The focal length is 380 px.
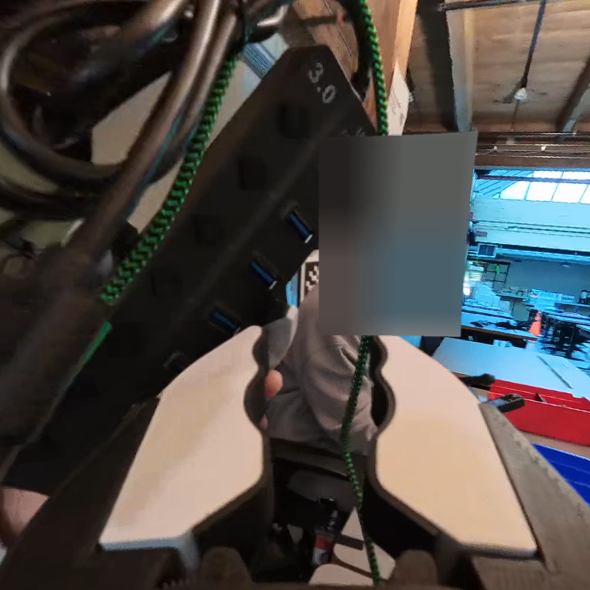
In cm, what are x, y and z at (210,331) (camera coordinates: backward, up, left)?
(-14.0, -1.6, 3.0)

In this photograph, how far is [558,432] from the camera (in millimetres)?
999

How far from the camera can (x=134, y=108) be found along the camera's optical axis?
4.01 meters

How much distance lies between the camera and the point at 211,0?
0.301 ft

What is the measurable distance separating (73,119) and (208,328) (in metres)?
0.07

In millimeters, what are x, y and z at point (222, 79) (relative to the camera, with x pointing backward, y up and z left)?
(-101, 48, 16)

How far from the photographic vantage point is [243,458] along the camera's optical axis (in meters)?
0.07

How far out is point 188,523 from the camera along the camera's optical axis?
6.1 cm

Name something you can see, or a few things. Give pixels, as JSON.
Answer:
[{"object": "green braided cable", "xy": [347, 452]}, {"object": "table", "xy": [521, 366]}]

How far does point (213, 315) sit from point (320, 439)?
2.478ft

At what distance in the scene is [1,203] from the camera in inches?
3.52

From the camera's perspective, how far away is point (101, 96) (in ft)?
0.29

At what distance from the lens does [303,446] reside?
2.684ft
